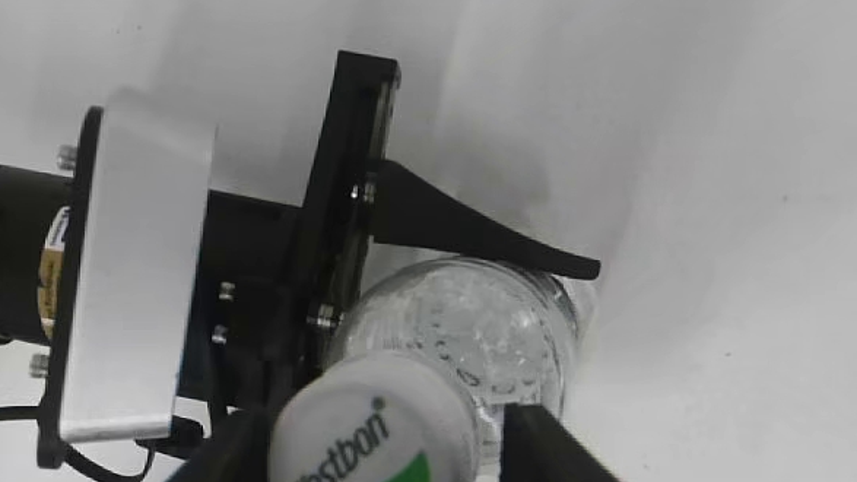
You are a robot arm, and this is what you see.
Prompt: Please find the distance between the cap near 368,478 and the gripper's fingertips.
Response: About 1.6 centimetres.

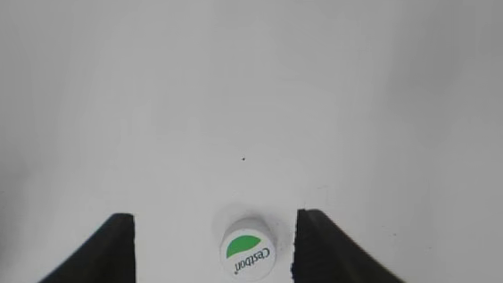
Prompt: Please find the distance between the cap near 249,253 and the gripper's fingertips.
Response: About 12.1 centimetres.

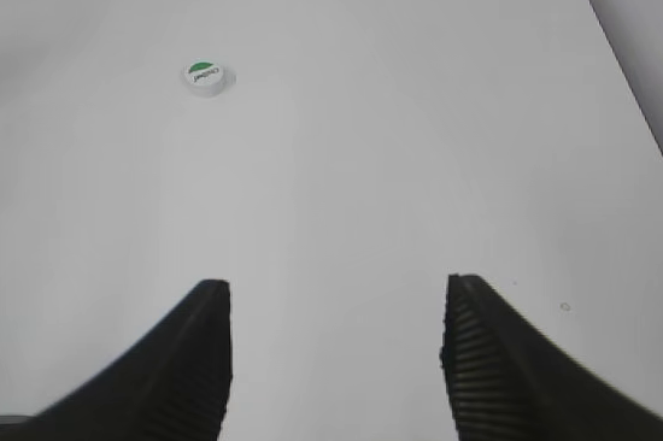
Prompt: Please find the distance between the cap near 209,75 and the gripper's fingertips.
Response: About 38.5 centimetres.

